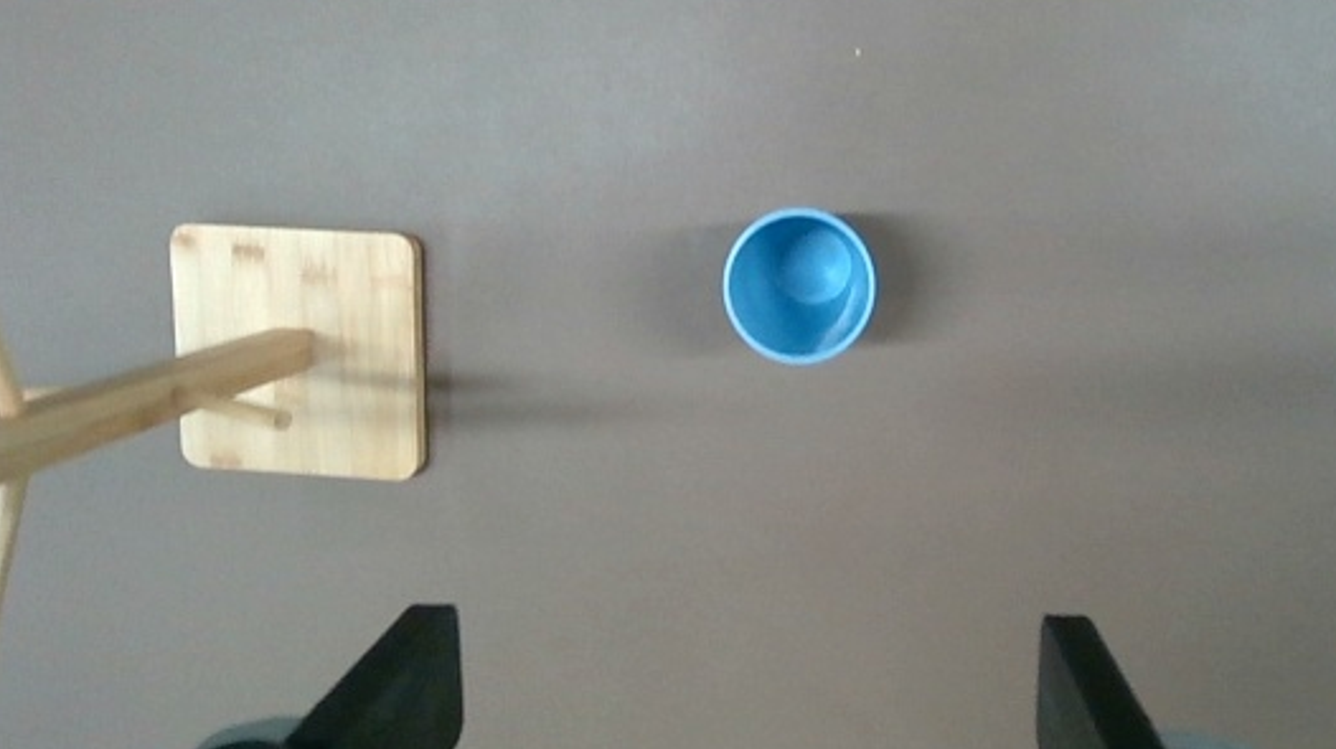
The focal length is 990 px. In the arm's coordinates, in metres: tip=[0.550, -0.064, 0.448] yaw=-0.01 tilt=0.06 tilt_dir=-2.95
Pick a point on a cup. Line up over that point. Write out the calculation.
Cup: pixel (801, 285)
Going straight down, the gripper lands at: (839, 340)
Error right in the image ~ -0.025 m
Error up in the image ~ 0.025 m
Image right, in the arm's axes = (cos(yaw), sin(yaw)) = (cos(-0.01), sin(-0.01)) = (1.000, -0.010)
Image up, in the arm's axes = (-sin(yaw), cos(yaw)) = (0.010, 1.000)
Move = error right * image right + error up * image up = -0.025 * (1.000, -0.010) + 0.025 * (0.010, 1.000) = (-0.025, 0.025) m
Goal = tip + move = (0.550, -0.064) + (-0.025, 0.025) = (0.525, -0.039) m
Distance to move = sqrt((-0.025)**2 + 0.025**2) = 0.035 m
Lined up to begin with (within 0.02 m)? 0.035 >= 0.02, so no
